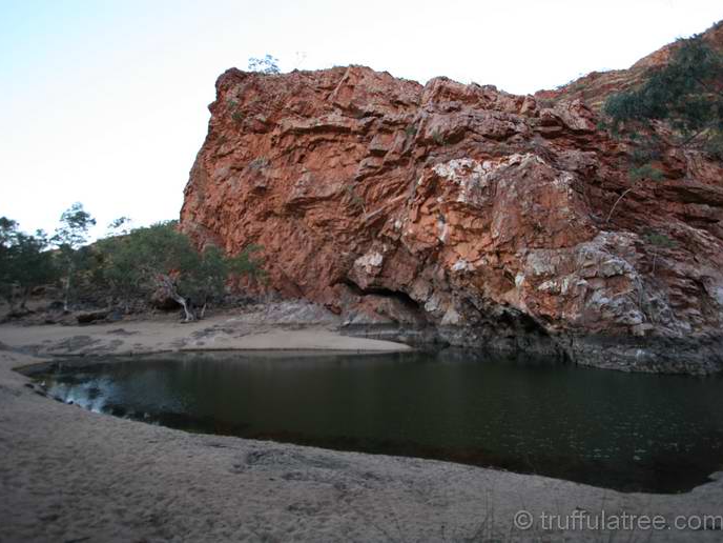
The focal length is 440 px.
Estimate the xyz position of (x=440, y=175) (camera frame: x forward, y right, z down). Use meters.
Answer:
(29.36, 5.35, -6.48)

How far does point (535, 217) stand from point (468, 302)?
8030mm

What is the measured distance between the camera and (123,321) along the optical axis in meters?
33.7

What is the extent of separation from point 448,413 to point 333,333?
18274 mm

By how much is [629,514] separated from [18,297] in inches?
1977

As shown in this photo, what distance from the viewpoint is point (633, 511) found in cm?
698

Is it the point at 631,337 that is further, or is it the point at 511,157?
the point at 511,157

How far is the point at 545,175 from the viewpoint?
26.3 meters

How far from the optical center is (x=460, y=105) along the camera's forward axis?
3246cm

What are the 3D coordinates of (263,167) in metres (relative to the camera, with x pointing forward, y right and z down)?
(39.60, -8.84, -9.34)

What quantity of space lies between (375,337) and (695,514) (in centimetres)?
2584

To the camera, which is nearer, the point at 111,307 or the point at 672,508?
the point at 672,508

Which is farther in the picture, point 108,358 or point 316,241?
point 316,241

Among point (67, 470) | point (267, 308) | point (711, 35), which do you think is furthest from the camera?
point (267, 308)

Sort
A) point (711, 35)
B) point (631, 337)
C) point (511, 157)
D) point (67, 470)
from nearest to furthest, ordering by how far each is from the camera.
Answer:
point (67, 470), point (711, 35), point (631, 337), point (511, 157)

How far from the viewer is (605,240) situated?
24.4m

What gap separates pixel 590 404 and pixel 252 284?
101 ft

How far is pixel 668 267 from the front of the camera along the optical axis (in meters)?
24.0

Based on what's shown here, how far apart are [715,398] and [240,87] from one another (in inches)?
1623

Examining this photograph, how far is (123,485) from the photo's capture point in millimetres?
6594

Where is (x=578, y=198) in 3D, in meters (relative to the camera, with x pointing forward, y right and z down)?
(25.89, 12.97, -4.37)

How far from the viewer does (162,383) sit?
19.2m

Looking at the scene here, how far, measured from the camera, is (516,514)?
6723 mm
